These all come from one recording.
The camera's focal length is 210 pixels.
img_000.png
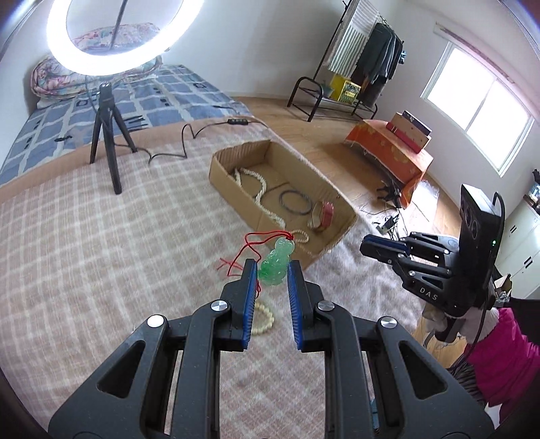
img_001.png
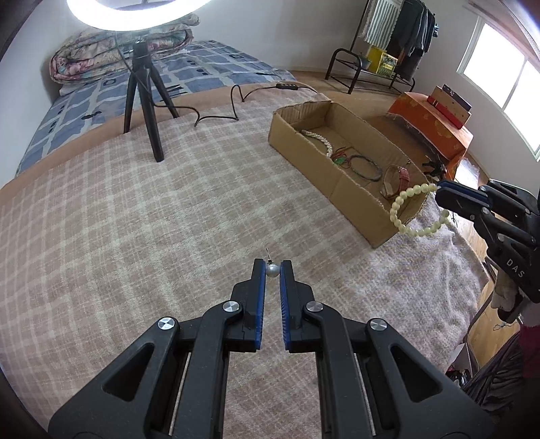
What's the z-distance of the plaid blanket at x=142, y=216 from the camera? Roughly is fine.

Roughly 9 in from the viewpoint.

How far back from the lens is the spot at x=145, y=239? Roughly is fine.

Approximately 8 in.

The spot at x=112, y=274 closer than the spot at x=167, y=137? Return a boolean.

true

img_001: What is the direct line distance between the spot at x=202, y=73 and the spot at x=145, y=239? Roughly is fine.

roughly 25 in

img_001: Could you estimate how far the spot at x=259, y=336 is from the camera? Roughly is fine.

The spot at x=259, y=336 sits about 3 in away.

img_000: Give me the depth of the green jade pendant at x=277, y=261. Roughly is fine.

Its depth is about 5 in.

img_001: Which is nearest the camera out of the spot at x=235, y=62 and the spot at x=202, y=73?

The spot at x=202, y=73 is the nearer one.

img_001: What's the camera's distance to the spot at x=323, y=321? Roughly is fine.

Around 3 in.

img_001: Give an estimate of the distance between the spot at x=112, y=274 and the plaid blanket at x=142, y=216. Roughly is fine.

About 3 in.

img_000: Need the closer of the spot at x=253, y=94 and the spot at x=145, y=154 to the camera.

The spot at x=145, y=154.

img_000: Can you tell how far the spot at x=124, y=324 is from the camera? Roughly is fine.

I'd estimate 7 in.

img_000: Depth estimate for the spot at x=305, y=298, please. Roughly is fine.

The depth is 3 in.

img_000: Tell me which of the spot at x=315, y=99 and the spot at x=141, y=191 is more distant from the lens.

The spot at x=315, y=99 is further.

